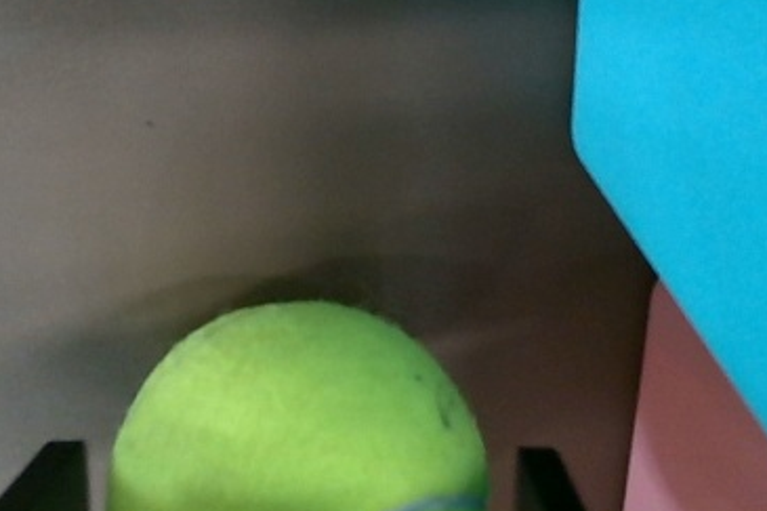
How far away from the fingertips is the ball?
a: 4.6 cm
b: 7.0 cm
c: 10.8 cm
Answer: a
